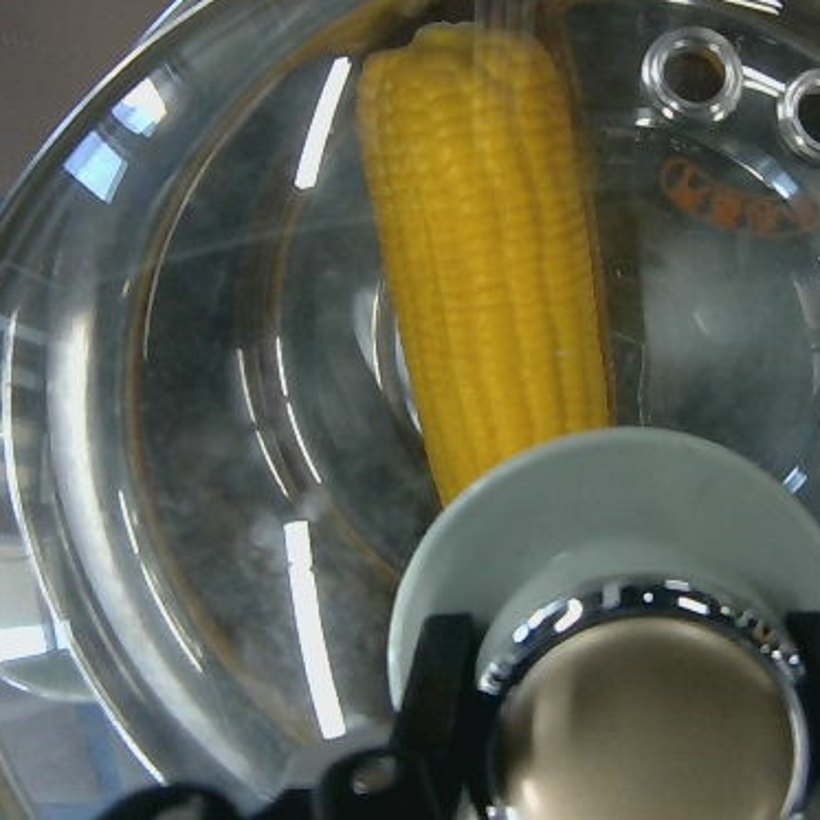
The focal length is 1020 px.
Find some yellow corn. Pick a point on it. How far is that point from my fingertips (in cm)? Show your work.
Where the fingertips would meet: at (628, 668), depth ≈ 16.0 cm
Yellow corn: at (471, 159), depth ≈ 22.3 cm
Ahead = object depth − fingertip depth = 22.3 − 16.0 = 6.3 cm
Right of the fingertips ≈ -3.0 cm
Down from the fingertips ≈ -8.8 cm
Distance = √(ahead² + right² + down²) = √(6.3² + (-3.0)² + (-8.8)²) = 11.2 cm
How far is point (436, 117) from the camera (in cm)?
22.0
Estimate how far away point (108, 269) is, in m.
0.200
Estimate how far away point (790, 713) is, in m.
0.132
